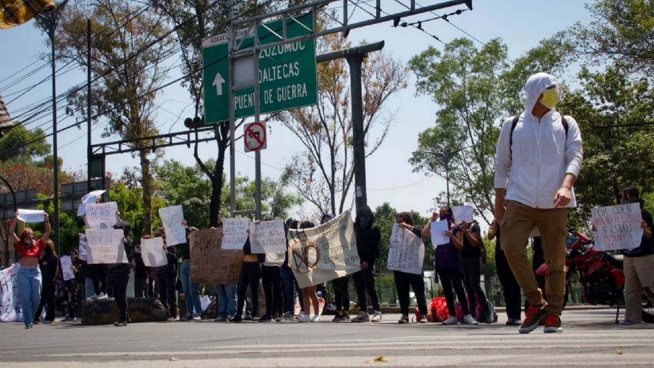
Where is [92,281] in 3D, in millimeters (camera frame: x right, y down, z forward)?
(-5354, 2215, 19375)

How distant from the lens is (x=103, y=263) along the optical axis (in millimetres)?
15227

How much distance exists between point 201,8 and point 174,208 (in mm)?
14561

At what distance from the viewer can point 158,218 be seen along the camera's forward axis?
56844 millimetres

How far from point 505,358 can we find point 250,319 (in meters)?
11.4

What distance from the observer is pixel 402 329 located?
1023 centimetres

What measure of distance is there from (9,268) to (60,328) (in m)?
8.68

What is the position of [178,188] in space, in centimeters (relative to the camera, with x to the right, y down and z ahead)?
(-1267, 38, 7231)

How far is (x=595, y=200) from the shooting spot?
27969 millimetres

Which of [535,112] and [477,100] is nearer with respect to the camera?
[535,112]

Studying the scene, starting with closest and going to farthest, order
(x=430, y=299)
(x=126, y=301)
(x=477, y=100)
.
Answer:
1. (x=126, y=301)
2. (x=430, y=299)
3. (x=477, y=100)

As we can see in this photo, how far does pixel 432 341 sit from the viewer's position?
21.2ft

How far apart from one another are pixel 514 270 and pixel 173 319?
11.8 metres

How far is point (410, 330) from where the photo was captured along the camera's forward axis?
32.0 ft

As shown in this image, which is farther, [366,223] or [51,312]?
[51,312]

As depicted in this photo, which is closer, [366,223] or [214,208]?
[366,223]

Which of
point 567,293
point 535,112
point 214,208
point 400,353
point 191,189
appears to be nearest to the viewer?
point 400,353

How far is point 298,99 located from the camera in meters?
18.5

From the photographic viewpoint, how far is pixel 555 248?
6676 mm

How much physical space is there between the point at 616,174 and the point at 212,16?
46.6 feet

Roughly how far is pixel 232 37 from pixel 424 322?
369 inches

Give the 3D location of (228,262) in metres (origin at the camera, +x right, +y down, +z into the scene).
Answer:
(-1.88, 1.49, 16.25)

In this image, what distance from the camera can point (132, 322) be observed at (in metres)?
16.5
